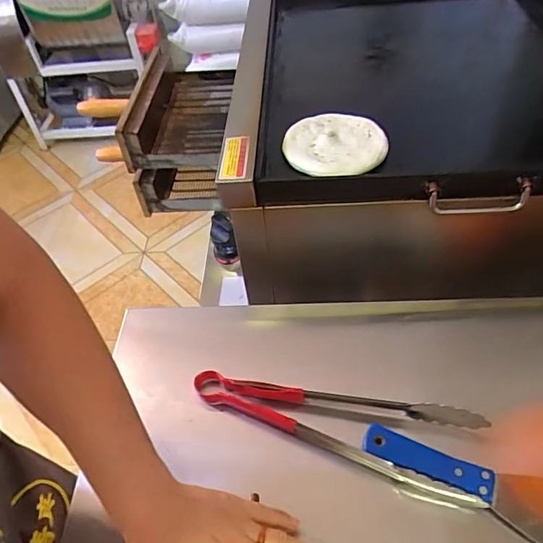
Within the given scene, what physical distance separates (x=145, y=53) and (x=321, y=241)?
1.604 meters

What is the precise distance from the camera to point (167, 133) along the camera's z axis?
2.627ft

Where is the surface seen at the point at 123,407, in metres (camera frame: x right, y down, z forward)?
(-0.116, 0.107, 0.369)

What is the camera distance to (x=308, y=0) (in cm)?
98.0

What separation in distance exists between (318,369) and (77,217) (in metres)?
1.365

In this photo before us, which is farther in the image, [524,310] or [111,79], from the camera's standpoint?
[111,79]

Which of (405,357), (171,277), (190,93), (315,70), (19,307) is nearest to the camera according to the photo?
(19,307)

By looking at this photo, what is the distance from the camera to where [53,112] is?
6.808 feet

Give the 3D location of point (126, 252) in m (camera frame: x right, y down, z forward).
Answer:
(-0.515, -0.068, 1.666)

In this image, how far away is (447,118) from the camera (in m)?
1.026

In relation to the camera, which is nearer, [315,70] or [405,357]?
[405,357]

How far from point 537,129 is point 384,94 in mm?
508

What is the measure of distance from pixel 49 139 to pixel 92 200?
58.8 centimetres

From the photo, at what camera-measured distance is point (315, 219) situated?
0.559m

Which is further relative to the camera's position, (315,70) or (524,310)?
(315,70)

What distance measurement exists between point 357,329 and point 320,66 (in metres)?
0.465

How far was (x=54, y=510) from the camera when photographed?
49.0 centimetres

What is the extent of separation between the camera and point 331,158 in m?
0.575

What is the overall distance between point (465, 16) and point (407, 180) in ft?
2.377

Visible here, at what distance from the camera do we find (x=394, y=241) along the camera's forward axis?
568 mm

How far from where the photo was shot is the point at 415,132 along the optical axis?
102.8 centimetres

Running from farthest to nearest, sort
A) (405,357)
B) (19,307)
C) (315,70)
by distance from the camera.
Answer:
(315,70)
(405,357)
(19,307)

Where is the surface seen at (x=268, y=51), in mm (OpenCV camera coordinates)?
(-4, -380, 812)
